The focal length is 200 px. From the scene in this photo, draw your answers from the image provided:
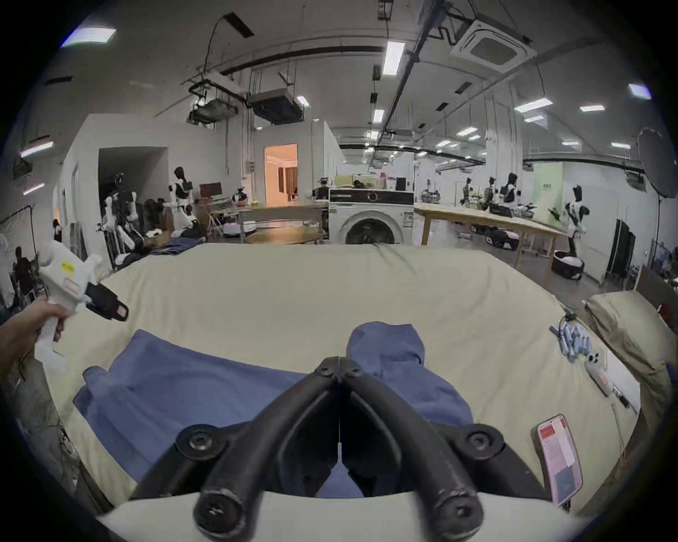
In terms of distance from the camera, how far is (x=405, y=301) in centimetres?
47.7

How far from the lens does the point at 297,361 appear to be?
0.31m

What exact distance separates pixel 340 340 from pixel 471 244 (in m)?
4.03

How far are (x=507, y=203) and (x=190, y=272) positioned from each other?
4670mm

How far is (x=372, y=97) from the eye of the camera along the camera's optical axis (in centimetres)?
624.5

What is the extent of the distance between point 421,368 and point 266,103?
5.91 meters

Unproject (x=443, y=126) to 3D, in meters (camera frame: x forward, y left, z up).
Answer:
(6.207, -4.354, 6.024)

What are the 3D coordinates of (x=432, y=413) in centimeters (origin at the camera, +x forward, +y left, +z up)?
(19.8, -12.1, -18.4)

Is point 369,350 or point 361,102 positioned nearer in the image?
point 369,350

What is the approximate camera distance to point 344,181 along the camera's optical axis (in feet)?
22.87

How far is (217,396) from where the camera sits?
0.22 meters

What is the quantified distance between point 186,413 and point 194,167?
235.32 inches

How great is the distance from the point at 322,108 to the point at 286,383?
9.69 m

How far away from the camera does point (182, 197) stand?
2790mm

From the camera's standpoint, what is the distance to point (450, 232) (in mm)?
4216

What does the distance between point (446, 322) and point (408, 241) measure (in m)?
1.05

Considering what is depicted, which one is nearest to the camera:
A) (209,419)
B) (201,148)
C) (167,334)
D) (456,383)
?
(209,419)

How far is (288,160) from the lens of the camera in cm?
631.5

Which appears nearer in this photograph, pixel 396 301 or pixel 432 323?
pixel 432 323

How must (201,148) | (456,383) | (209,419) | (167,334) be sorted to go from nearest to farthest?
(209,419) < (456,383) < (167,334) < (201,148)

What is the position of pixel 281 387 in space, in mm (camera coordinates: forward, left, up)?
(254, 83, -171)

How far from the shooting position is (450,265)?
27.70 inches
